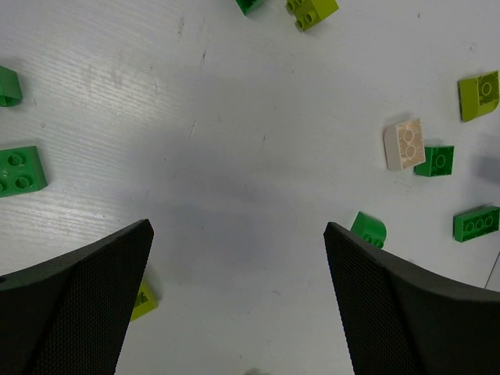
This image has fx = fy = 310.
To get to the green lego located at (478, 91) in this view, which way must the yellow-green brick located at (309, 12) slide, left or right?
right
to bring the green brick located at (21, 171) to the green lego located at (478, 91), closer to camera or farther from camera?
farther
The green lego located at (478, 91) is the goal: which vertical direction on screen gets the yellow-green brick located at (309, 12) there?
down
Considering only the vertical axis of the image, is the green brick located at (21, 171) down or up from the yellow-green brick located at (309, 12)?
down
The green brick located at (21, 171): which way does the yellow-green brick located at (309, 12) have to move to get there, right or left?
left
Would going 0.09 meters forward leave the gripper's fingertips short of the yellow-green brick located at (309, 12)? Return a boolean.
True
